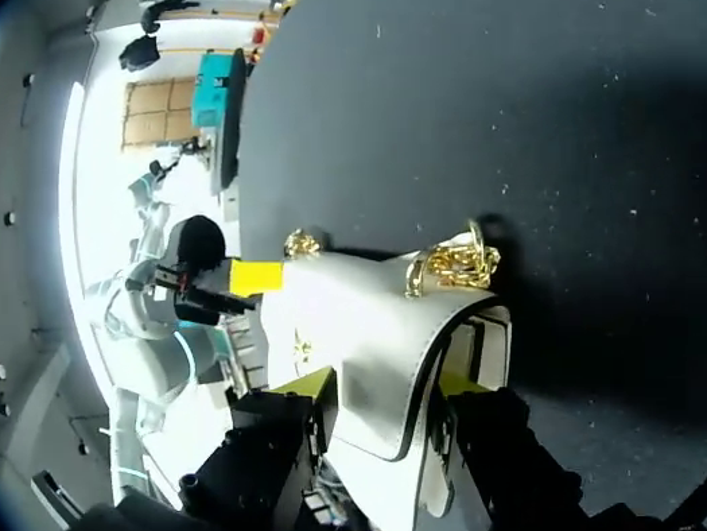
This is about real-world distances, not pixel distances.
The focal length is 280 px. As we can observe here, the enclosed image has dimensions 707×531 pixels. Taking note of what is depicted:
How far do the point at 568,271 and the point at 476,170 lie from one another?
0.06 m

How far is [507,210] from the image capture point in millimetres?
98

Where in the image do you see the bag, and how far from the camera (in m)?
(365, 322), 0.117 m

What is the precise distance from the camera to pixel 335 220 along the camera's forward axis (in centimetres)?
21.8

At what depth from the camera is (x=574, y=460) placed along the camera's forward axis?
0.07 metres

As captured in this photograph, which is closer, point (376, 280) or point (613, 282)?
point (613, 282)

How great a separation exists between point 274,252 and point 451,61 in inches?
12.99

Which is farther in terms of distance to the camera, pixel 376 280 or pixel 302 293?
pixel 302 293

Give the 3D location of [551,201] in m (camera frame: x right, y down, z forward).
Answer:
(0.069, -0.022, 0.081)

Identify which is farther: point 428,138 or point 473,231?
point 428,138

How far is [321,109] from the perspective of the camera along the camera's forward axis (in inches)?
8.93

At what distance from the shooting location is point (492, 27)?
8.2 centimetres

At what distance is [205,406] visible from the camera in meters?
3.09

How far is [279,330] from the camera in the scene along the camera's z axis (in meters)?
0.20

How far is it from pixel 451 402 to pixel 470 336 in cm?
3.3

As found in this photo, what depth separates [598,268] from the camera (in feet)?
0.22

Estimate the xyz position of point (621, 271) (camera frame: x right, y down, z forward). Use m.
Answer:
(0.084, 0.002, 0.060)

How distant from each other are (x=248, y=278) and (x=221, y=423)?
410.9 centimetres
